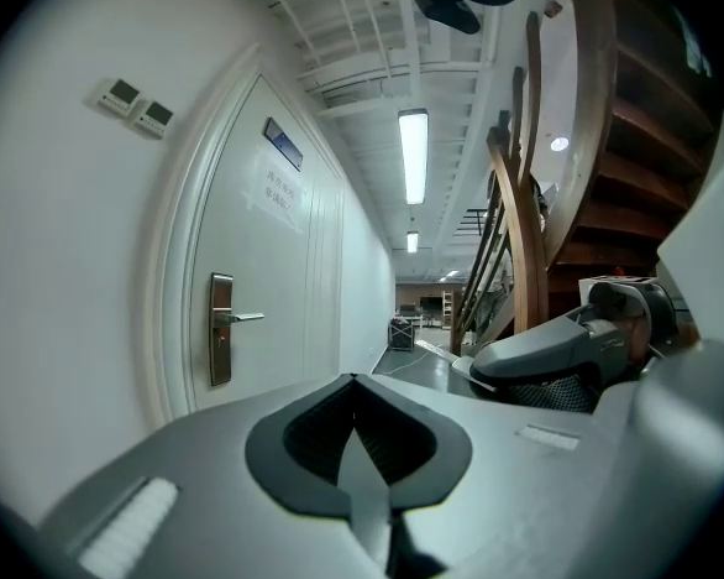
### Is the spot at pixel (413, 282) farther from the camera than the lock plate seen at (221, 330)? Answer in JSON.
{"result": true}

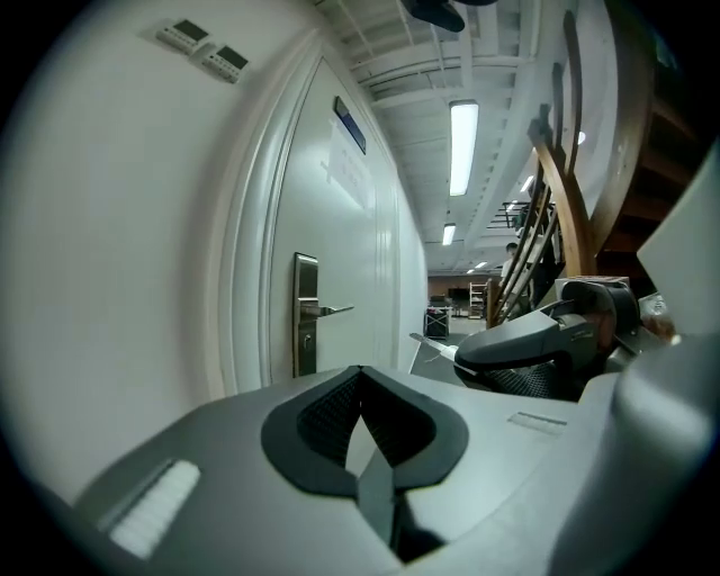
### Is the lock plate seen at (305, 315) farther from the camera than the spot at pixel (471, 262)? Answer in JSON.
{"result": false}

